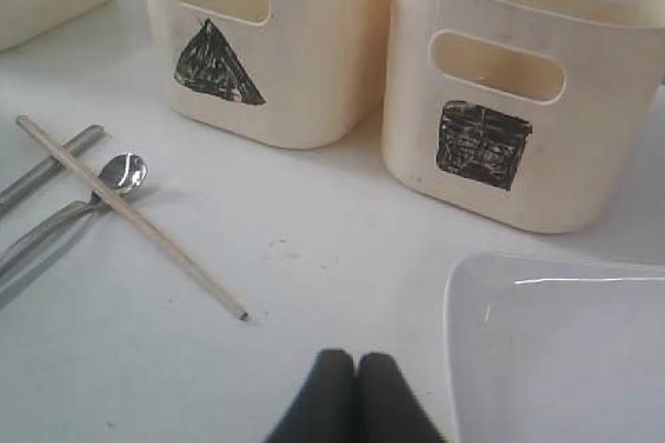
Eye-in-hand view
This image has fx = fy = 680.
the spoon lateral displacement (m; count right as positive) = -0.143
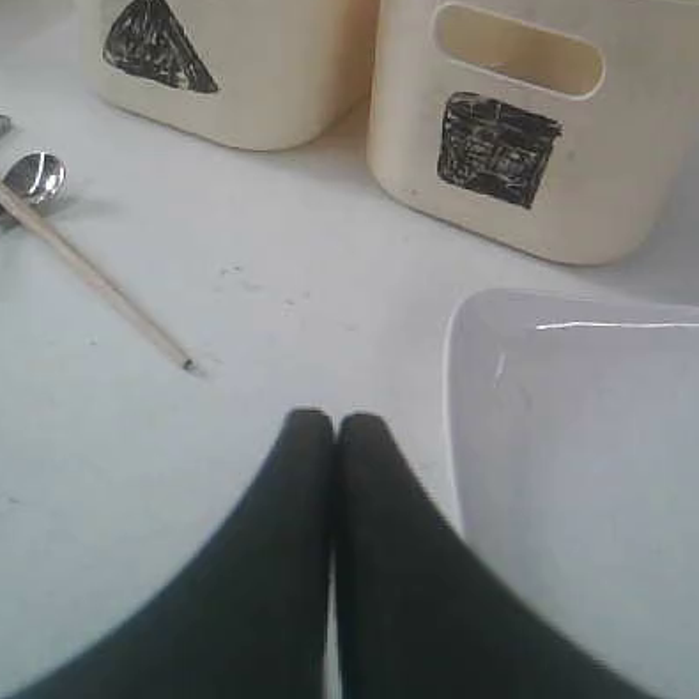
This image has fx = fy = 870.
the wooden chopstick at pixel (92,275) lateral displacement (m; positive means right) = -0.105
